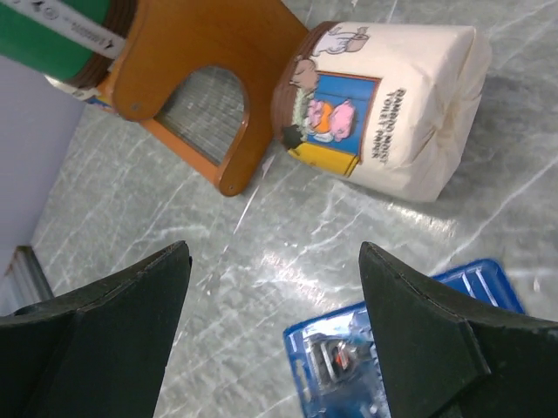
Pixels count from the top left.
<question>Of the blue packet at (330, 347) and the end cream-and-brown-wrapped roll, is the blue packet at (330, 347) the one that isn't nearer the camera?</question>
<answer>yes</answer>
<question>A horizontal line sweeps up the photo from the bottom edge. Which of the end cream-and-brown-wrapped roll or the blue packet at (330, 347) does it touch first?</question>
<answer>the blue packet</answer>
